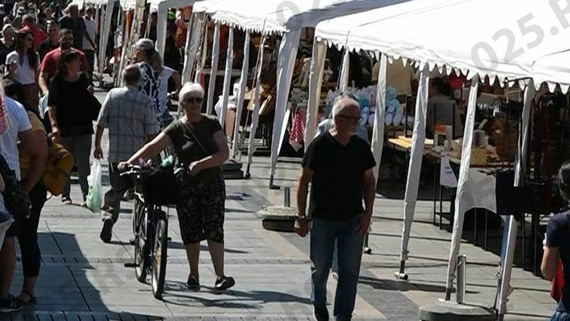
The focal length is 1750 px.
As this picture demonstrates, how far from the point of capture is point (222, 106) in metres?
23.4

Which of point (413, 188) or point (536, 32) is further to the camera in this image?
point (413, 188)

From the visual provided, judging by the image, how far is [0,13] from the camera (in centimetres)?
4883

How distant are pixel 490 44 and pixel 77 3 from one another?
38170 millimetres

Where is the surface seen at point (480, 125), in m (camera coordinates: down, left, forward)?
(-0.36, -1.98, 17.74)

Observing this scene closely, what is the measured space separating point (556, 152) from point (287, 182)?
8.59 meters

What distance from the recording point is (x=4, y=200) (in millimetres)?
11607

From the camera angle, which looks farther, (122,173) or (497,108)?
(497,108)

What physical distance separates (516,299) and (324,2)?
6.04 metres

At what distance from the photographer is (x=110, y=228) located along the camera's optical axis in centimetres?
1561

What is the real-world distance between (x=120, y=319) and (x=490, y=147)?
17.4 ft

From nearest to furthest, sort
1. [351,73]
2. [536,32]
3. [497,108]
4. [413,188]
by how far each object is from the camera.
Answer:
[536,32], [413,188], [497,108], [351,73]

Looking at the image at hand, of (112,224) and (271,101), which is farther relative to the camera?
(271,101)

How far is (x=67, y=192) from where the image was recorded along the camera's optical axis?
16712 millimetres

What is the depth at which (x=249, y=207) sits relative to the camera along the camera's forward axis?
1886cm

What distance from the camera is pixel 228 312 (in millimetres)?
12346

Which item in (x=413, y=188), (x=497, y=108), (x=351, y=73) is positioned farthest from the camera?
(x=351, y=73)

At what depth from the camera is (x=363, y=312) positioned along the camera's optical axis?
41.5 ft

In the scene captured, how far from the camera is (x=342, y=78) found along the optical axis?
17.1m

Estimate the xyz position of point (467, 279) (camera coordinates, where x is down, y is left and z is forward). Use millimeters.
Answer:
(955, -1474, 14263)

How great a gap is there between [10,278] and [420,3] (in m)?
5.03

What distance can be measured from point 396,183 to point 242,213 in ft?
10.6

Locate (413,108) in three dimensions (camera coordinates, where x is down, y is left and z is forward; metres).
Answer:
(-0.64, -1.57, 21.32)
